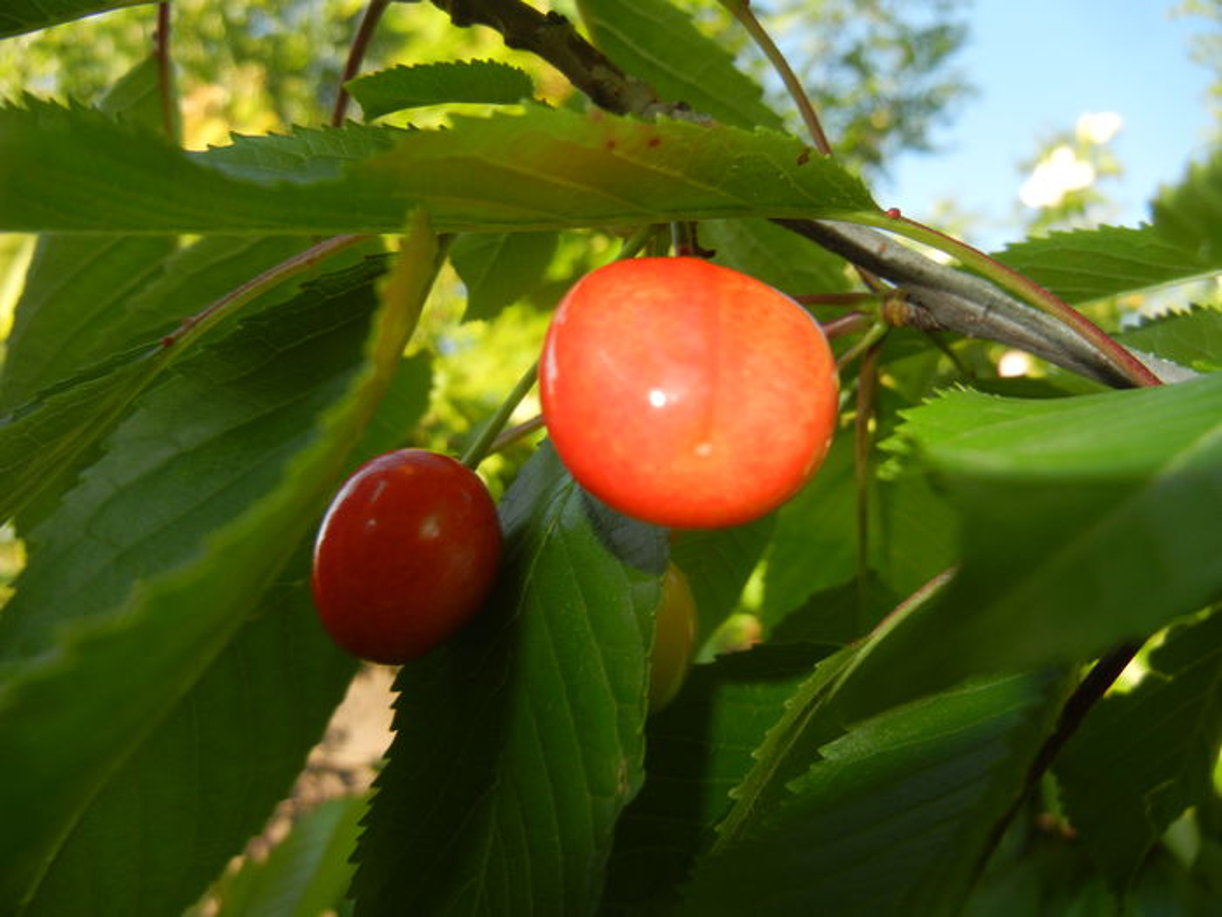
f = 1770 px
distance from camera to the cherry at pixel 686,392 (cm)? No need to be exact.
14cm

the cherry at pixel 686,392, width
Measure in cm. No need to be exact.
2cm

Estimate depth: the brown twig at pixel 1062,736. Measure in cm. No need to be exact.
17cm

